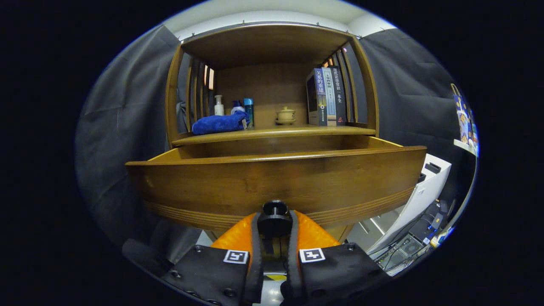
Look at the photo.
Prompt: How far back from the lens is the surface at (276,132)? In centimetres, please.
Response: 30.5

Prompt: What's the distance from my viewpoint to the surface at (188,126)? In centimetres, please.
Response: 39.4

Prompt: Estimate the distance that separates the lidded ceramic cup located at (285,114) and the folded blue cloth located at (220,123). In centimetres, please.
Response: 27.7

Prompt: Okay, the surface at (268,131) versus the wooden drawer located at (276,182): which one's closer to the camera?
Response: wooden drawer located at (276,182)

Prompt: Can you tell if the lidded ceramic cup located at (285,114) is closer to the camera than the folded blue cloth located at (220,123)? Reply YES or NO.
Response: NO

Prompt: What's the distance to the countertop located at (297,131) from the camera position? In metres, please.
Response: 0.318

